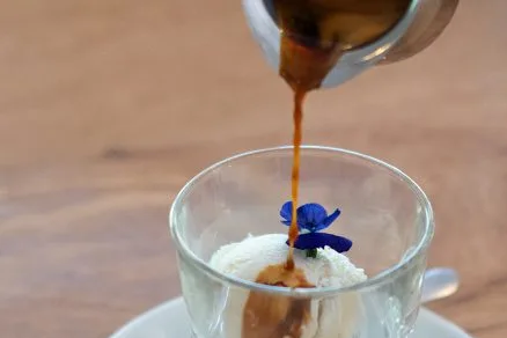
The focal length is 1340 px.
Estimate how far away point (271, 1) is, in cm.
39.8
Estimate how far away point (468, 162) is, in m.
0.614
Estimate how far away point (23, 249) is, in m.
0.542
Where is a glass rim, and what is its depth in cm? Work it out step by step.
Location: (303, 291)
Edge pixels: (171, 230), (433, 228)
Apparent span = √((433 − 171)² + (230 − 228)²) = 262 px
Real span ≈ 8.0 cm
Distance = focal length × real span ÷ apparent span = 1340 × 8.0 ÷ 262 = 40.9 cm
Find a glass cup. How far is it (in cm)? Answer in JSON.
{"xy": [344, 327], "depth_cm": 41.6}
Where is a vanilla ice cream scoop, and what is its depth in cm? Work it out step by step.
Location: (316, 314)
Edge pixels: (211, 259), (353, 330)
Apparent span = √((353 − 211)² + (330 − 259)²) = 159 px
Real span ≈ 5.0 cm
Distance = focal length × real span ÷ apparent span = 1340 × 5.0 ÷ 159 = 42.1 cm
